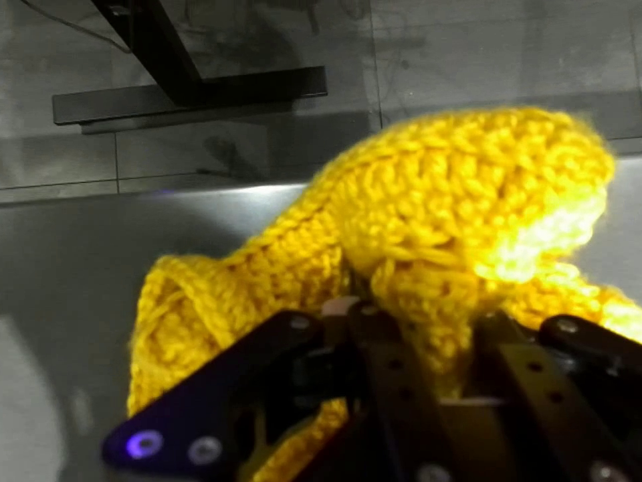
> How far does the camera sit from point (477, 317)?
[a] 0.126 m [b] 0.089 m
[a]
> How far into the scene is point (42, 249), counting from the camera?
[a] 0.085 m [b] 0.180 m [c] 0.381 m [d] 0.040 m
[b]
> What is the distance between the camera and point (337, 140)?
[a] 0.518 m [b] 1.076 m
[b]
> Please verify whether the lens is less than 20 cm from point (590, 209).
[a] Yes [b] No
[a]
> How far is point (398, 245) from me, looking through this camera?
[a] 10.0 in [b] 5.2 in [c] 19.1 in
[b]
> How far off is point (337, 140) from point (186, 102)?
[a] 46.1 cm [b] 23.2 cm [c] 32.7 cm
[c]
